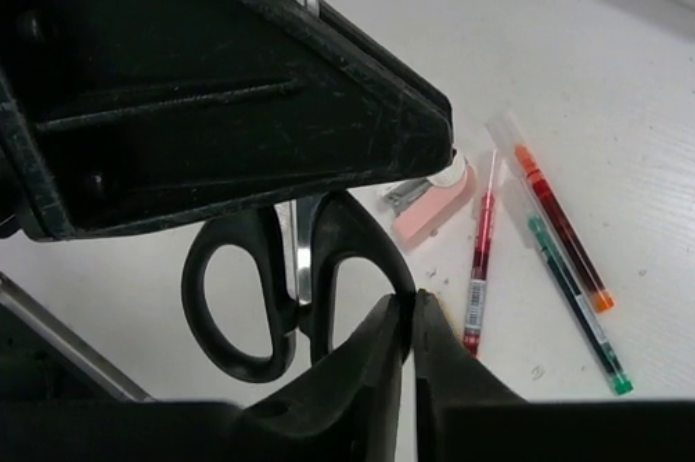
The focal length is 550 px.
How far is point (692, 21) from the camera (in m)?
0.326
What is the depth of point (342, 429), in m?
0.058
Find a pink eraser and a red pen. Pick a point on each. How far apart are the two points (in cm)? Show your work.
Pink eraser: pixel (440, 204), depth ≈ 33.7 cm
Red pen: pixel (486, 215), depth ≈ 34.2 cm
Offset in the image plane ≈ 2.9 cm
Depth offset = 34.2 - 33.7 = 0.5 cm
Distance = √(offset in the image plane² + depth offset²) = √(2.9² + 0.5²) = 2.9 cm
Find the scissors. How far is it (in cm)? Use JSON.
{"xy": [332, 228], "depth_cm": 13.9}
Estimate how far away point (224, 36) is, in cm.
10.7
